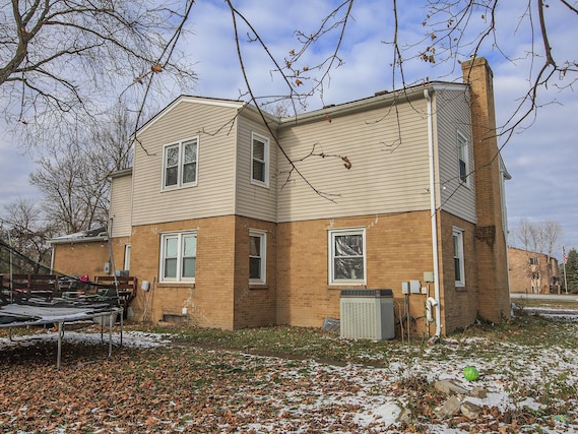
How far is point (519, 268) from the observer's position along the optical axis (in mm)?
61905

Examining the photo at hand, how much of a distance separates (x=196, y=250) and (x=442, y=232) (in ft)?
21.6

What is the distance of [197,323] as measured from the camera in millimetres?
11915

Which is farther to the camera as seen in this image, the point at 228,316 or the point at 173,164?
the point at 173,164

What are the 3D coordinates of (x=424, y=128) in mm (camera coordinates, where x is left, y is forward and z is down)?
(-3359, 10859, -2201)

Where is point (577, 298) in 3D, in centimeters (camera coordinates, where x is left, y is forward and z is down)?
(-2513, 3833, 708)

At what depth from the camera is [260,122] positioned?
42.4 ft

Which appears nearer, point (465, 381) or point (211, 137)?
point (465, 381)

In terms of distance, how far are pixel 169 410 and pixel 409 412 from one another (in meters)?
2.65

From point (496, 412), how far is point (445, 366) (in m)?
2.50

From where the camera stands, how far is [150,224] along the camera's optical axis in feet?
44.5

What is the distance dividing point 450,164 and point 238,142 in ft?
18.8

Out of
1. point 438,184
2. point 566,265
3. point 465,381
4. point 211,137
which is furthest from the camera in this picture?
point 566,265

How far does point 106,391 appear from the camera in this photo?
5666 mm

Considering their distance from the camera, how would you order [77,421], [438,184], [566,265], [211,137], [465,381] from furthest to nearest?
[566,265]
[211,137]
[438,184]
[465,381]
[77,421]

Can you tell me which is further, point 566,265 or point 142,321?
point 566,265

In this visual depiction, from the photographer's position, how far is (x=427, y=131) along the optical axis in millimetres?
10822

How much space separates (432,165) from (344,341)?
15.3 feet

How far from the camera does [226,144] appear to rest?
1214 centimetres

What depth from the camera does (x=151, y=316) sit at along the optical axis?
13012mm

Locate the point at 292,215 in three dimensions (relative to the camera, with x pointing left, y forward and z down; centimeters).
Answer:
(-9, 1277, -3)

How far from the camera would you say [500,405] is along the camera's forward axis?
4.83 meters

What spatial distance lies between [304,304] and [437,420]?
25.4ft
